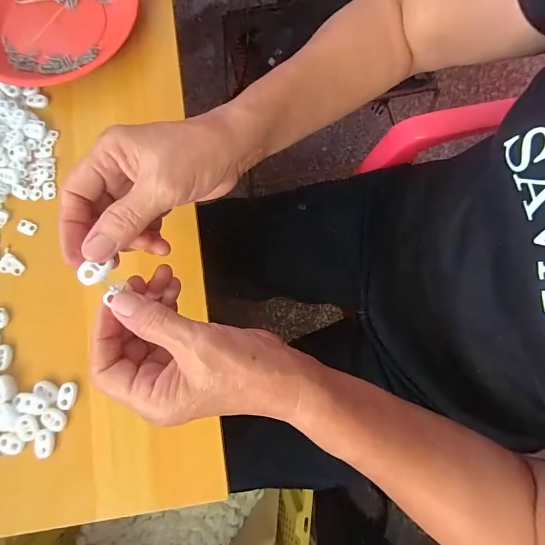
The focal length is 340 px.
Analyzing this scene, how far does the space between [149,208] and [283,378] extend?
0.426 feet

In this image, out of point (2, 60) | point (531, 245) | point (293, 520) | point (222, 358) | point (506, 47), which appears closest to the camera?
point (222, 358)

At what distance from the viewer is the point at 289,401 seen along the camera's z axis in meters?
0.214

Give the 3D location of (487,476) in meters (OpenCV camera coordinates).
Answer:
(0.146, 0.138, 0.255)

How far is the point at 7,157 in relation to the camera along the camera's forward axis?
1.062 ft

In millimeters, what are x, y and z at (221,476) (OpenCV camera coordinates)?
(-46, 176, 313)

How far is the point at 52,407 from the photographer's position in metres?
0.302

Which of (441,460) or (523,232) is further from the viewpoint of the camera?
(441,460)

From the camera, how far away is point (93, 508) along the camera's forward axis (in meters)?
0.296

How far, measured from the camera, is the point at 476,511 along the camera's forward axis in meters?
0.250

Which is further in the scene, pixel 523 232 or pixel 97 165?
pixel 523 232

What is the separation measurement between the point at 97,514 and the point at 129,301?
20.9 centimetres

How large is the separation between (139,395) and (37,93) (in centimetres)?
34.6

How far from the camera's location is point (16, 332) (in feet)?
1.023

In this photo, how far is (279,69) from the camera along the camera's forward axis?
0.247m

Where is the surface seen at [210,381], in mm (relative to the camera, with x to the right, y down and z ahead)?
(-36, 60, 196)

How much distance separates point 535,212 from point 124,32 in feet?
1.373

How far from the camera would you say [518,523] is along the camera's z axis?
0.245 m

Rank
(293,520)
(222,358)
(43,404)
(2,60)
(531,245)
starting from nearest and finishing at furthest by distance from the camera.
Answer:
(222,358) → (531,245) → (43,404) → (2,60) → (293,520)

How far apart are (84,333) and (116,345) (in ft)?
0.454

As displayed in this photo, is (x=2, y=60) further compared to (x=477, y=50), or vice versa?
(x=2, y=60)

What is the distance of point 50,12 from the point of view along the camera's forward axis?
359 mm

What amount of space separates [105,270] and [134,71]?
26.7 cm
